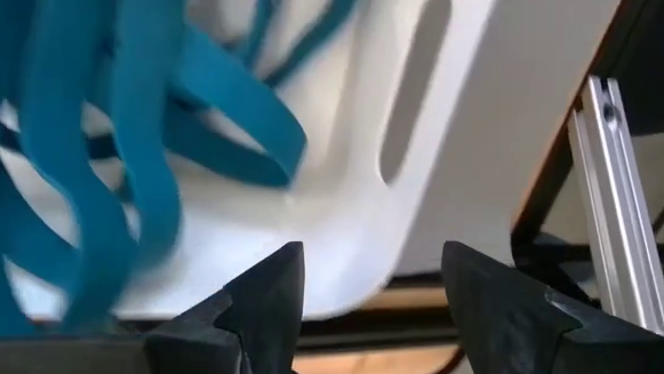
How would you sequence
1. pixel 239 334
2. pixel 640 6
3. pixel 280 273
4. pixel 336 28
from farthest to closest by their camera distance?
pixel 640 6 > pixel 336 28 > pixel 280 273 > pixel 239 334

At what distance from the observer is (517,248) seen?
232mm

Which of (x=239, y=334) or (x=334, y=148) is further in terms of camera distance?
(x=334, y=148)

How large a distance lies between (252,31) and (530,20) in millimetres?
123

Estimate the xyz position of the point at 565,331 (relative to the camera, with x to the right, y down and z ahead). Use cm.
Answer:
(3.7, 2.3, 5.7)

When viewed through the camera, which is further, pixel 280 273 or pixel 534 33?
pixel 534 33

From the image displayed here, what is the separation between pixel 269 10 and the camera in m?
0.148

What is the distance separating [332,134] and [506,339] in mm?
125

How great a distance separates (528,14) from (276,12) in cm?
11.1

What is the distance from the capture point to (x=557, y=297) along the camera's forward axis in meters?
0.068

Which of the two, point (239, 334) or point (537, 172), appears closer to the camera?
point (239, 334)

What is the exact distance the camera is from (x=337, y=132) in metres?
0.178

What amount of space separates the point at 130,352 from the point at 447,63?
0.166 metres

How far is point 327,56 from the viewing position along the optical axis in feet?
0.527

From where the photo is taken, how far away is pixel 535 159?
201 millimetres

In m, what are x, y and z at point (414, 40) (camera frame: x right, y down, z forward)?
(0.037, -0.065, 0.165)

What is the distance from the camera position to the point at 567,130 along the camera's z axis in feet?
0.656

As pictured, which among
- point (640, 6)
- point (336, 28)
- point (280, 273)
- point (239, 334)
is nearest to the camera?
point (239, 334)

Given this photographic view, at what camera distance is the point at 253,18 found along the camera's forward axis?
14.9 centimetres

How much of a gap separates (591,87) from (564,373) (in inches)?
7.16

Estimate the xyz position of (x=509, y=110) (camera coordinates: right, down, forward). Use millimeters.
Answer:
(88, -38, 182)

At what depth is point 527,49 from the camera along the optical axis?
6.69 inches

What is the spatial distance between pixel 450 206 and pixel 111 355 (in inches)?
7.42
